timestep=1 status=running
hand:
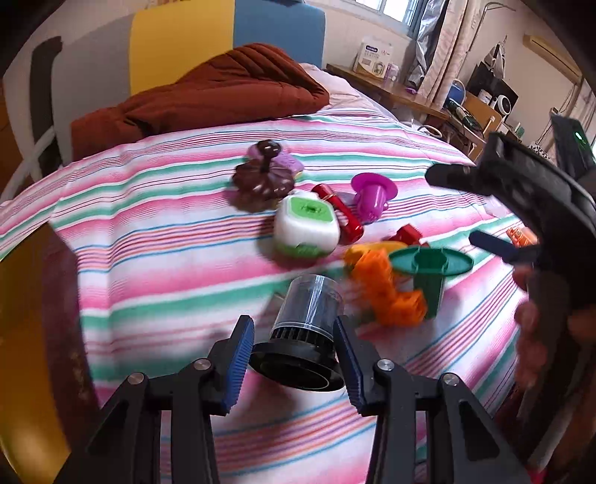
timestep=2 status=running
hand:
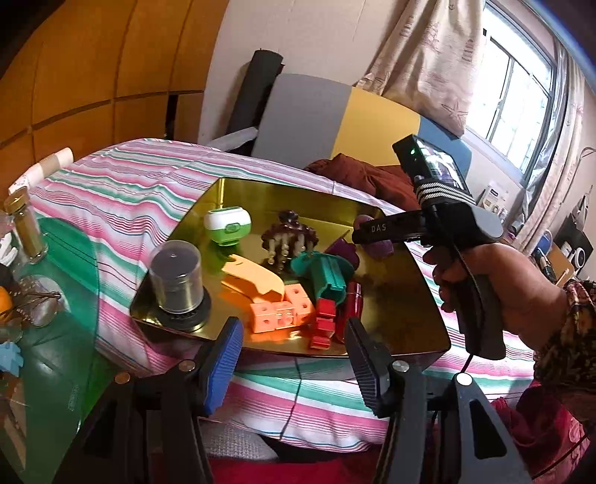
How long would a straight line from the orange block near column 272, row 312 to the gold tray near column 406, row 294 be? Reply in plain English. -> Measured in 3D, the distance from the orange block near column 272, row 312 to the gold tray near column 406, row 294 is 168 mm.
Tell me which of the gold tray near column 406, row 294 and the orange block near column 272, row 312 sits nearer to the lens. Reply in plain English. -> For the gold tray near column 406, row 294 versus the orange block near column 272, row 312, closer to the camera is the orange block.
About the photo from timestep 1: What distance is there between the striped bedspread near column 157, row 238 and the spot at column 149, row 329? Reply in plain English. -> The Euclidean distance from the striped bedspread near column 157, row 238 to the spot at column 149, row 329 measures 83 mm.
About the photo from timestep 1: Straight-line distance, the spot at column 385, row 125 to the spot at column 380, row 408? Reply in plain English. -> The spot at column 380, row 408 lies at a distance from the spot at column 385, row 125 of about 549 mm.
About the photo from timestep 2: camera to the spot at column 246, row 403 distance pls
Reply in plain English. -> The camera is separated from the spot at column 246, row 403 by 156 mm.
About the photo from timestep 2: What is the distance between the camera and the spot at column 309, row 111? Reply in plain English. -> From the lens, the spot at column 309, row 111 is about 906 mm away.
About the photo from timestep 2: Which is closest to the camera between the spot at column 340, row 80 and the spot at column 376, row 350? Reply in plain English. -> The nearer to the camera, of the spot at column 340, row 80 and the spot at column 376, row 350, is the spot at column 376, row 350.
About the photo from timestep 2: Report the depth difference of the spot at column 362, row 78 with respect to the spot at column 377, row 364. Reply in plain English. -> Behind the spot at column 377, row 364, at a greater camera distance, sits the spot at column 362, row 78, by 837 mm.
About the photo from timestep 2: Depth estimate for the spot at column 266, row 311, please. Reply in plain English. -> The spot at column 266, row 311 appears at a camera distance of 192 mm.
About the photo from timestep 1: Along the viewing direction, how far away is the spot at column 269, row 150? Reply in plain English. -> Seen from the camera, the spot at column 269, row 150 lies at a depth of 183 mm.
